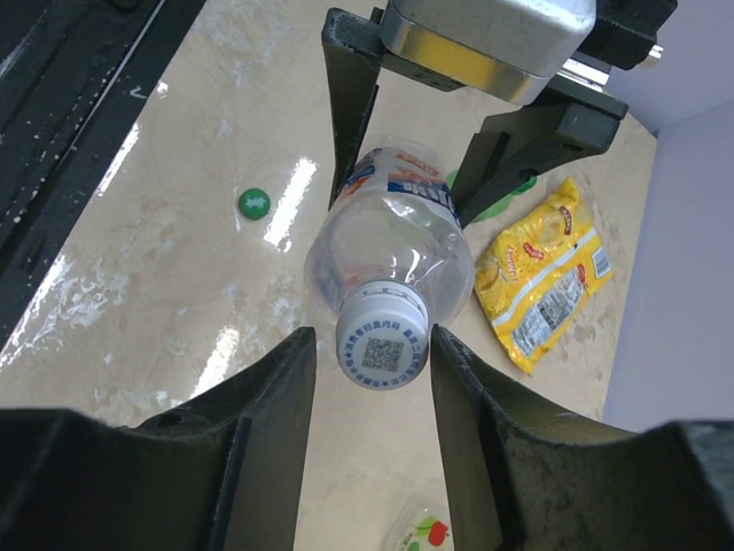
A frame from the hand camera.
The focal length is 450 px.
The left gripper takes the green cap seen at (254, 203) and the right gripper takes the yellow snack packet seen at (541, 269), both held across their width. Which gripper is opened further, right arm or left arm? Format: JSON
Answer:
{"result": "right arm"}
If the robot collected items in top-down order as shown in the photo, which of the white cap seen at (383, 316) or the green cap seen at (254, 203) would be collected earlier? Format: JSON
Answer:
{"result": "the green cap"}
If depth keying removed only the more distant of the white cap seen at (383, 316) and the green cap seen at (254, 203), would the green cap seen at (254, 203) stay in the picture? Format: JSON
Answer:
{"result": "no"}
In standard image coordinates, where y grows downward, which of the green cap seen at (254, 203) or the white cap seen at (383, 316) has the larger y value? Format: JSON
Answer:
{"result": "the white cap"}
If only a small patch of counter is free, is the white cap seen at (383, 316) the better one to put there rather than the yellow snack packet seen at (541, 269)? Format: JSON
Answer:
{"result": "yes"}
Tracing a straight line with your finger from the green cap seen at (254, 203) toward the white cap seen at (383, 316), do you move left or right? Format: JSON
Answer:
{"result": "right"}
